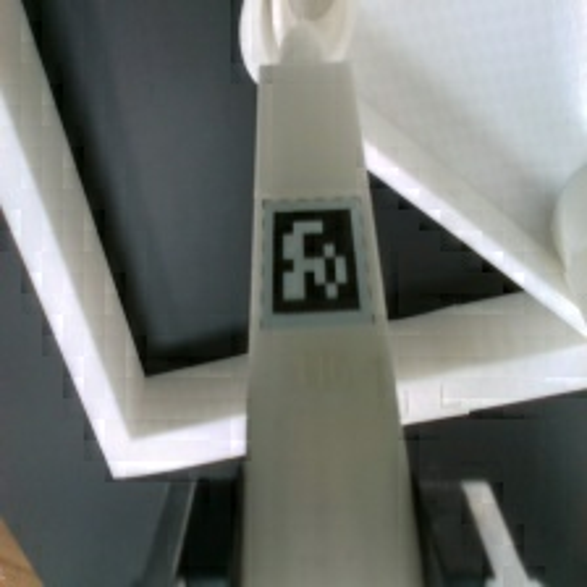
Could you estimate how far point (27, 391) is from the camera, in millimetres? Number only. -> 282
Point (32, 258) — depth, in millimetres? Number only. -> 205
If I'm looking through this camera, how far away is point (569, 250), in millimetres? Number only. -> 213
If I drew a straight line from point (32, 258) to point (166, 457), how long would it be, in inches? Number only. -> 3.9
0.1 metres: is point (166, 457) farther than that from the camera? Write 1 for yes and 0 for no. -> 1
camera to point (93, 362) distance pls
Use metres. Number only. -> 0.231
